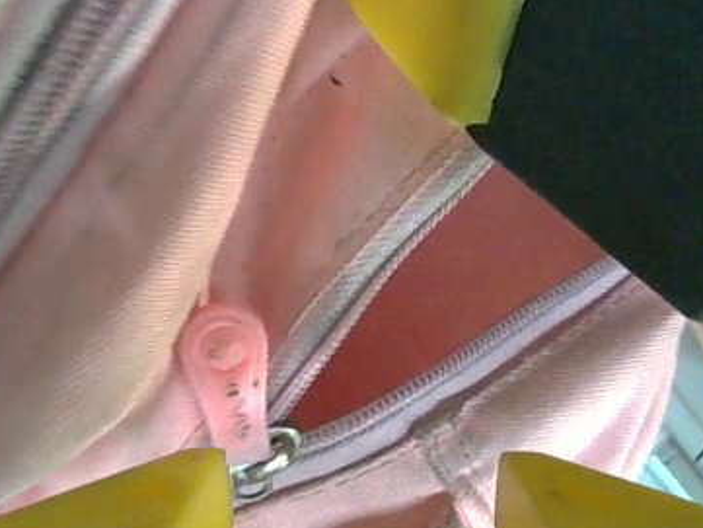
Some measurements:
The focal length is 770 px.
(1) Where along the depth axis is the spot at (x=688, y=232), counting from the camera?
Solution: Approx. 8.2 cm.
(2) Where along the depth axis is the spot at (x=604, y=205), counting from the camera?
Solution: Approx. 8.5 cm.
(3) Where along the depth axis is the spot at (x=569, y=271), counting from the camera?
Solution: Approx. 15.3 cm.
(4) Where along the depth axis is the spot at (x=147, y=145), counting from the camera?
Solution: Approx. 11.0 cm.
